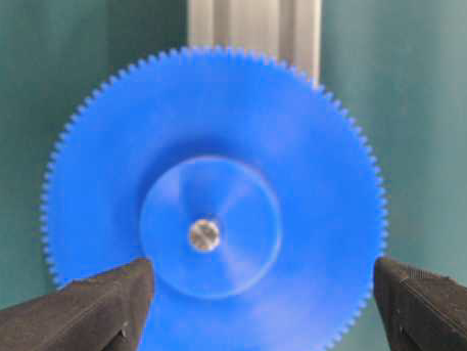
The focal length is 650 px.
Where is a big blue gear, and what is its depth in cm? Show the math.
Pixel: (215, 166)
Edge pixels: (97, 90), (338, 338)
Size in pixels = √((338 - 97)² + (338 - 90)²) = 346 px
Actual size ≈ 15.9 cm
Depth = focal length · actual size / size in pixels = 650 · 15.9 / 346 = 29.9 cm
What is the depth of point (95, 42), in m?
0.341
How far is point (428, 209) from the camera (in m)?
0.353
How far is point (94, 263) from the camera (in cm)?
30.2
